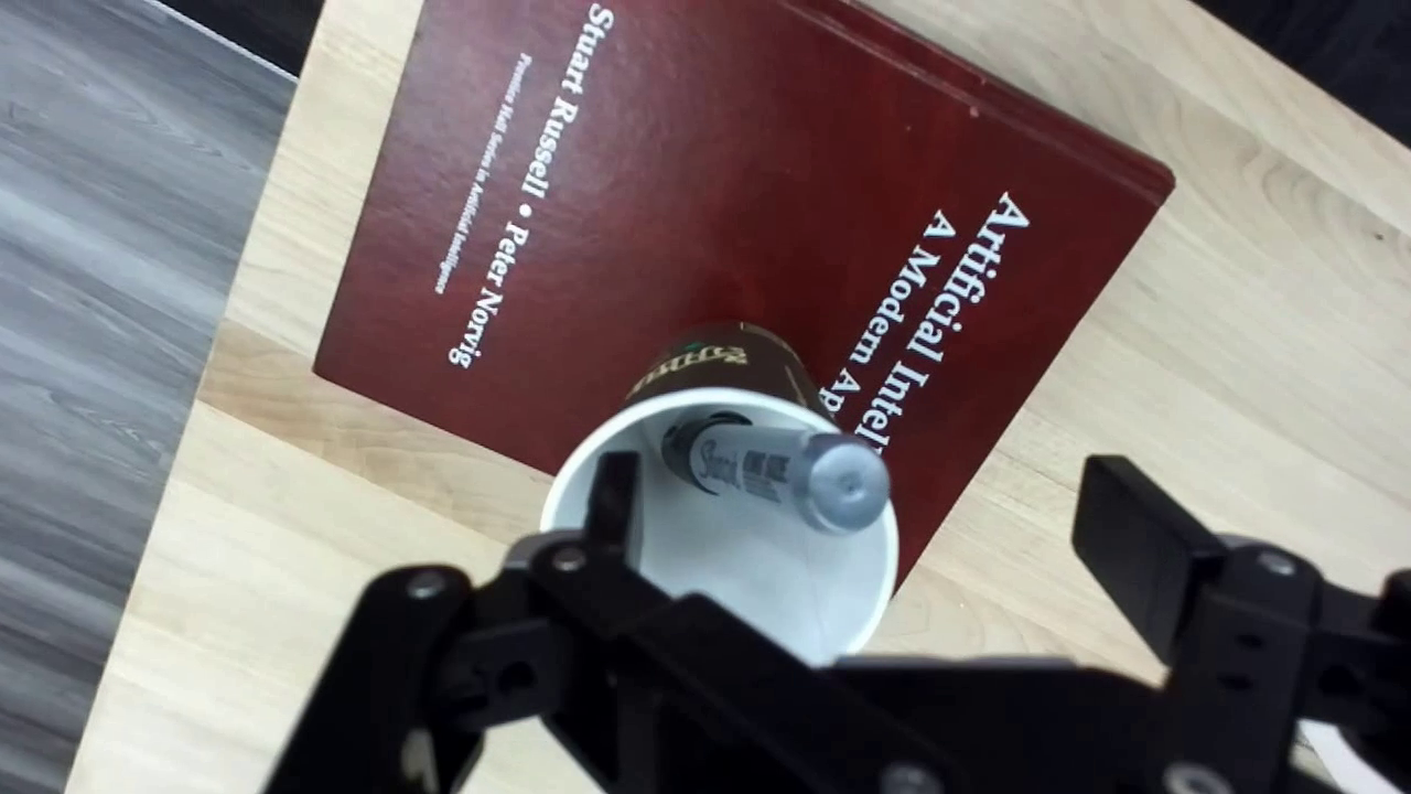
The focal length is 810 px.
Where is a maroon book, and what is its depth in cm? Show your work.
Pixel: (674, 163)
Edges: (384, 141), (1058, 348)
Span in the image = √((1058 − 384)² + (348 − 141)²) = 705 px
Physical span ≈ 24.3 cm
Depth = focal length × physical span ÷ span in the image = 810 × 24.3 ÷ 705 = 27.9 cm
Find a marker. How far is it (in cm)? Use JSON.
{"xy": [800, 470], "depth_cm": 16.0}
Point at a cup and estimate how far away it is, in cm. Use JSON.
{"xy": [800, 580], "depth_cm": 23.0}
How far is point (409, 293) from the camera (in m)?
0.289
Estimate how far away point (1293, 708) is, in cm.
8.2
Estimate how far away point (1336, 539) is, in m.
0.356
